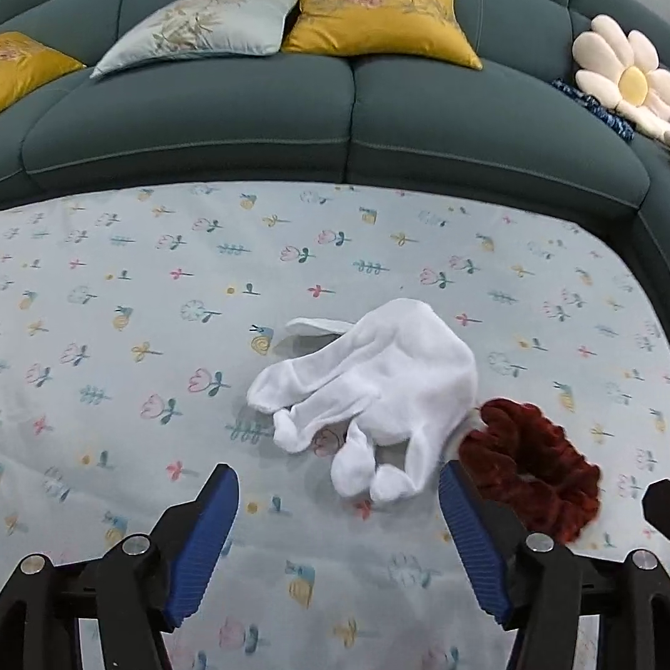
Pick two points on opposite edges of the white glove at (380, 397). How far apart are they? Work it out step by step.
Actual size ≈ 8.4 cm
Opposite edges: (308, 354), (447, 438)
Size in pixels = √((447 - 308)² + (438 - 354)²) = 162 px
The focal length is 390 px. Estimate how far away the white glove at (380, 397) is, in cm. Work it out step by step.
Depth = focal length × actual size / size in pixels = 390 × 8.4 / 162 = 20.2 cm
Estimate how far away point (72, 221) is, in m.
0.267
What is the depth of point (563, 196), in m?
0.650
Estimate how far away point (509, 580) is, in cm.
6.8
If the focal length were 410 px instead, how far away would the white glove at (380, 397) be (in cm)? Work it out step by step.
Depth = focal length × actual size / size in pixels = 410 × 8.4 / 162 = 21.3 cm
